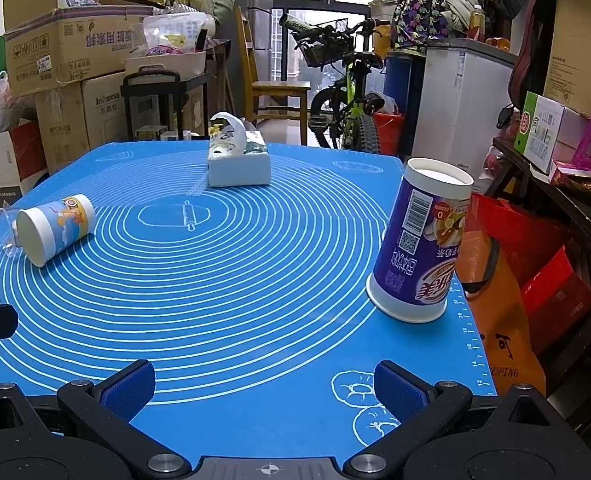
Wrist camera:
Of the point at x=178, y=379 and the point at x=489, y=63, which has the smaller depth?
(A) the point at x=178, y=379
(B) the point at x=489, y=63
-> (A)
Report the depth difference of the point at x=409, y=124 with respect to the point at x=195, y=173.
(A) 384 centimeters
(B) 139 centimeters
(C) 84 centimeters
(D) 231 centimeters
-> (B)
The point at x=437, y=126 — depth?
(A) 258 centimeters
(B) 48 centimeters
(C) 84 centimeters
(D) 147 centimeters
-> (D)
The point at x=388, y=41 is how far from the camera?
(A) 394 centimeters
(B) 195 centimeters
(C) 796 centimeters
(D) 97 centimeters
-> (B)
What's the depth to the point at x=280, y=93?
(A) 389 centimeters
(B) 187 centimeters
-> (B)
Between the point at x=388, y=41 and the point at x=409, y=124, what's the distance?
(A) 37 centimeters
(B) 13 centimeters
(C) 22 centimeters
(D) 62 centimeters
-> (D)
